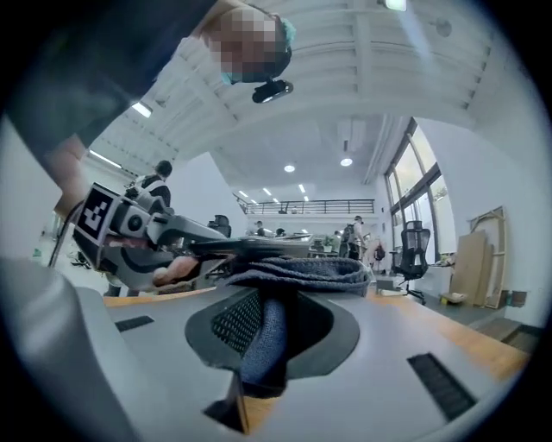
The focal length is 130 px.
The z-distance from the camera to the point at x=366, y=169 is 5.54 metres.
The point at x=341, y=165 lies at roughly 5.73 metres from the camera.
The depth of the point at x=166, y=138 is 2.12 metres.
Checking the point at x=292, y=194 against the point at x=388, y=191, the one with less depth is the point at x=388, y=191.
In camera coordinates, the point at x=334, y=222 has a depth of 6.19 metres.
The camera's distance to the point at x=262, y=205 comes out to 7.47 metres.
